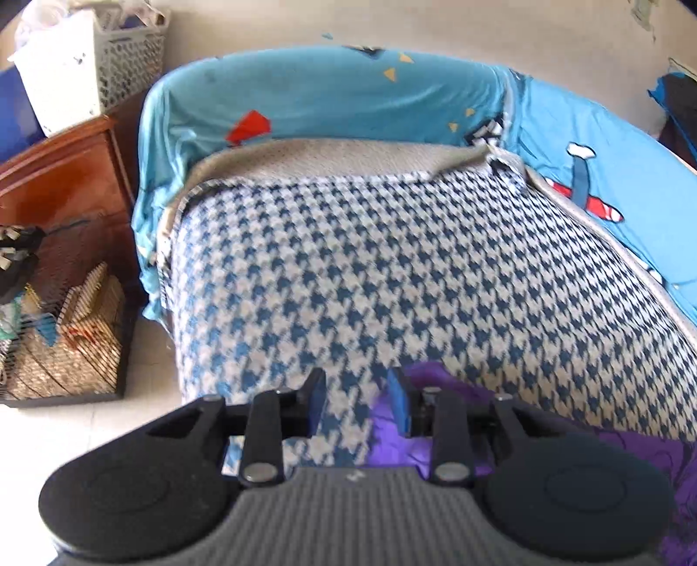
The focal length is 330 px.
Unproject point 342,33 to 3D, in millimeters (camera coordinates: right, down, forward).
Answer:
(-37, -720, 657)

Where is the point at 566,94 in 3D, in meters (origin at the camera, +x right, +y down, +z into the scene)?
(0.353, -0.345, 0.374)

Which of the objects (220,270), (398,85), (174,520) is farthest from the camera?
(398,85)

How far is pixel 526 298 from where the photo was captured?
0.28 metres

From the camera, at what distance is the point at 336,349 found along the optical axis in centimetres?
22.9

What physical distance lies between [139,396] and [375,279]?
593 millimetres

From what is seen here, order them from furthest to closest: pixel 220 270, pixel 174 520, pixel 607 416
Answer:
1. pixel 220 270
2. pixel 607 416
3. pixel 174 520

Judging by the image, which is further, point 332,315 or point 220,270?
point 220,270

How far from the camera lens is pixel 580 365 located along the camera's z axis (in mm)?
229

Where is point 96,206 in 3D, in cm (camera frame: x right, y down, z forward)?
(-55.7, -20.3, 51.0)

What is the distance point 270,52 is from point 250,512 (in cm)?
43.9

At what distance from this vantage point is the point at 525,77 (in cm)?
43.3

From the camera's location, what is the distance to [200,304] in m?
0.26

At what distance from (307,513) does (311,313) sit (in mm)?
202

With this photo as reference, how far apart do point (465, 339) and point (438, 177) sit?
259 millimetres

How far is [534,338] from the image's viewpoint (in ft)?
0.80

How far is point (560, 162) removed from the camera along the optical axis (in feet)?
1.36

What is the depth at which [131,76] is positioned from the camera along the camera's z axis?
43.7 centimetres

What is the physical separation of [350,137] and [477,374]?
1.154 ft

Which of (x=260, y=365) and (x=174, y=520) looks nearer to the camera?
(x=174, y=520)

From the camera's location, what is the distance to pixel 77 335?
50.8 centimetres

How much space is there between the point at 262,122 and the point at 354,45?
59.4cm

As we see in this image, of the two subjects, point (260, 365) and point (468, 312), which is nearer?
point (260, 365)
